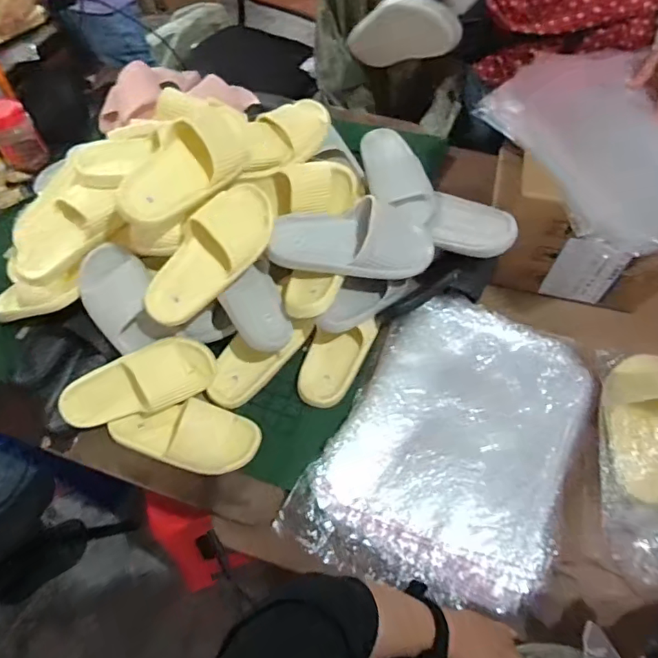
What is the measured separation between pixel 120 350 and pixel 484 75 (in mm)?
959

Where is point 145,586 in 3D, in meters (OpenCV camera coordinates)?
(-0.435, 0.609, 1.197)

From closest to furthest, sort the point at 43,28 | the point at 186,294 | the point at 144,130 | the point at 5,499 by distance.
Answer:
the point at 186,294 → the point at 144,130 → the point at 5,499 → the point at 43,28

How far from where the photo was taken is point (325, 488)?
29.23 inches

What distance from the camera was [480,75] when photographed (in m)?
1.128

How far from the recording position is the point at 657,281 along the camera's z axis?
2.661 ft

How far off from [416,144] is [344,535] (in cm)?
76.1

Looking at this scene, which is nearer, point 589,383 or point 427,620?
point 427,620

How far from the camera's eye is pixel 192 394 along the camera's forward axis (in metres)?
0.792

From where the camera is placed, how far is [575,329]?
926mm

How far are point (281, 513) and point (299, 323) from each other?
1.000 feet

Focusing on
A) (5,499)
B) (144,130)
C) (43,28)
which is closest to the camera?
(144,130)

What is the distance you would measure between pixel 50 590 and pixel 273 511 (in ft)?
2.446

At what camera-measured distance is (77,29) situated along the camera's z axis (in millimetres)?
1228

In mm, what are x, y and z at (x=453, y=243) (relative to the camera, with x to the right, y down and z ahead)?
(202, -137, 815)

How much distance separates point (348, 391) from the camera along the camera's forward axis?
831 mm

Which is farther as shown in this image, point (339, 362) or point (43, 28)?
point (43, 28)

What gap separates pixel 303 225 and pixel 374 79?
795 millimetres

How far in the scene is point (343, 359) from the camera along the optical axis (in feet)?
2.784

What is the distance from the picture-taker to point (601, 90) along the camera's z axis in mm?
878

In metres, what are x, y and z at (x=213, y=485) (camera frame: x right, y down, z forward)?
(-0.176, 0.237, 0.764)

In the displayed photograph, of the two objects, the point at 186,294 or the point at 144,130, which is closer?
the point at 186,294

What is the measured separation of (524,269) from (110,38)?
1164 millimetres
